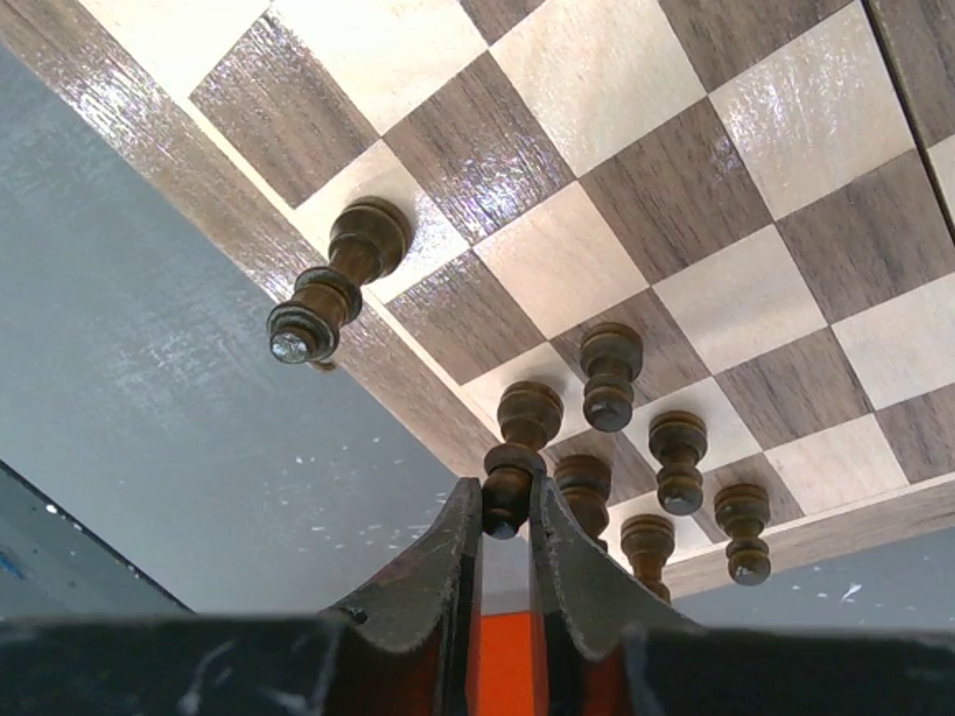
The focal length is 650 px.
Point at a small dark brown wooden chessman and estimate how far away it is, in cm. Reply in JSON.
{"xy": [529, 410], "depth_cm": 16.5}
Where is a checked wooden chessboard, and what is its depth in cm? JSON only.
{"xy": [799, 190], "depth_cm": 13.1}
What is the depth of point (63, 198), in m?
0.19
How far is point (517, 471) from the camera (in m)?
0.15
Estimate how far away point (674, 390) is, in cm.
16.9
